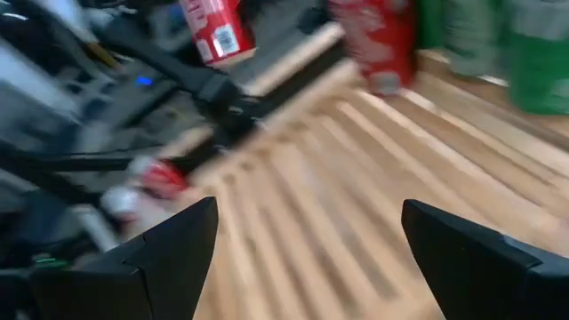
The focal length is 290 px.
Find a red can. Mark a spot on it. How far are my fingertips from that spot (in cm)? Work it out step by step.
Where the fingertips would meet: at (318, 208), depth ≈ 10.9 cm
Red can: at (224, 39), depth ≈ 30.5 cm
Ahead = object depth - fingertip depth = 30.5 - 10.9 = 19.6 cm
Right of the fingertips ≈ -8.1 cm
Down from the fingertips ≈ -14.7 cm
Straight-line distance = sqrt(ahead^2 + right^2 + down^2) = sqrt(19.6^2 + (-8.1)^2 + (-14.7)^2) = 25.8 cm
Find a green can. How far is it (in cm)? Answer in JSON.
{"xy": [538, 79], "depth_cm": 19.1}
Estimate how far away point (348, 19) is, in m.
0.244
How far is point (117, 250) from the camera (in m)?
0.065
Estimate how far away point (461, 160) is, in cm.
22.9
